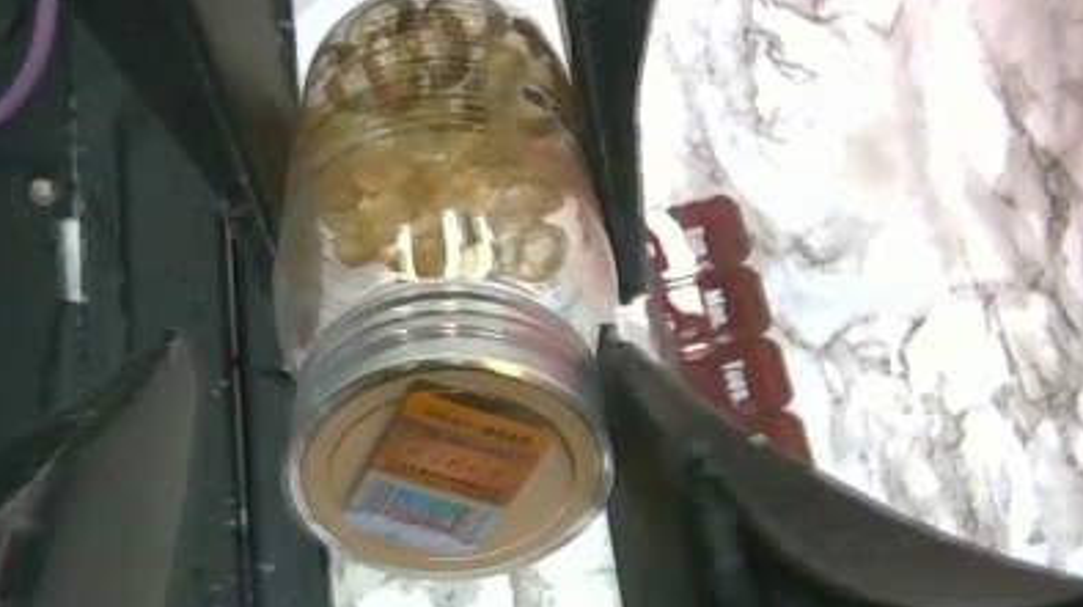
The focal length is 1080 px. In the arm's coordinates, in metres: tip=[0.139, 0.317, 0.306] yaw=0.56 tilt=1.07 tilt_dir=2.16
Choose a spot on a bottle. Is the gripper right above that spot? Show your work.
Bottle: at (443, 265)
Going straight down, the gripper lands at: (392, 365)
Gap right in the picture ≈ 0.008 m
Gap up in the picture ≈ 0.010 m
Picture right, in the arm's axes = (cos(yaw), sin(yaw)) = (cos(0.56), sin(0.56)) = (0.847, 0.531)
Picture up, in the arm's axes = (-sin(yaw), cos(yaw)) = (-0.531, 0.847)
Move = gap right × picture right + gap up × picture up = 0.008 × (0.847, 0.531) + 0.010 × (-0.531, 0.847) = (0.001, 0.013) m
New position = tip + move = (0.139, 0.317) + (0.001, 0.013) = (0.140, 0.330) m
Length of the move = √(0.001² + 0.013²) = 0.013 m
Lined up (within 0.02 m)? 0.013 < 0.02, so yes
